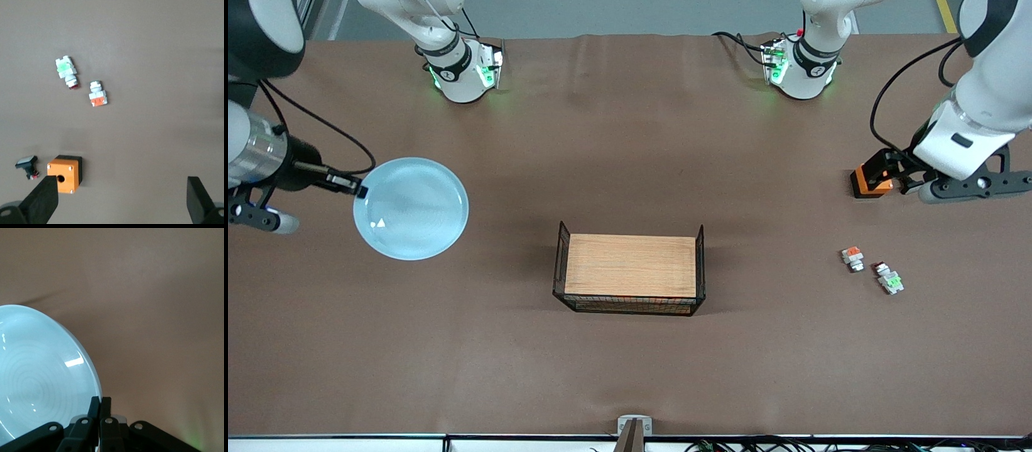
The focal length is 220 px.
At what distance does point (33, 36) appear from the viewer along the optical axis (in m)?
0.594

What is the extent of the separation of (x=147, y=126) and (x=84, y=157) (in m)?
0.198

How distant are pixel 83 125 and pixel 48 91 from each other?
0.131 m

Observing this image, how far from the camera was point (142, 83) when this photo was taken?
559mm

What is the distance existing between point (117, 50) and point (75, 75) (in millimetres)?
128

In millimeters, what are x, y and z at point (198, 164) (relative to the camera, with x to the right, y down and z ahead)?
(230, 141, 568)

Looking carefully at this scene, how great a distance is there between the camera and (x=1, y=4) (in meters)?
0.596

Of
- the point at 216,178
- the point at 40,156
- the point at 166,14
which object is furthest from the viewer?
the point at 40,156

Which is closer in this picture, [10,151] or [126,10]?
[126,10]

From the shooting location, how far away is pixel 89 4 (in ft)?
1.803

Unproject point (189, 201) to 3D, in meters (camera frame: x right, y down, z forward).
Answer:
(0.050, 0.058, 0.138)

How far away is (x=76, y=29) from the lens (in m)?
0.568

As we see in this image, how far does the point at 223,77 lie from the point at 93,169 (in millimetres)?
424

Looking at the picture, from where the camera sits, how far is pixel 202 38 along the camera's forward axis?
50.7 centimetres

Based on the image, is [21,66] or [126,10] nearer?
[126,10]

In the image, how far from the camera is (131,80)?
56.3cm

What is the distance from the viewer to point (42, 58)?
0.601 m

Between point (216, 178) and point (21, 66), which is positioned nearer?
point (216, 178)

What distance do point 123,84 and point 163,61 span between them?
0.117 metres

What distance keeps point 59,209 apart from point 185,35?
23.74 inches

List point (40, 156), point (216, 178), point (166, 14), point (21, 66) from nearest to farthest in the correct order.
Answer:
point (166, 14) < point (216, 178) < point (21, 66) < point (40, 156)

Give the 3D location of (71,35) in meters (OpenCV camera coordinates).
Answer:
(-0.104, -0.199, 0.573)

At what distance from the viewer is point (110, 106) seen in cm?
58.7
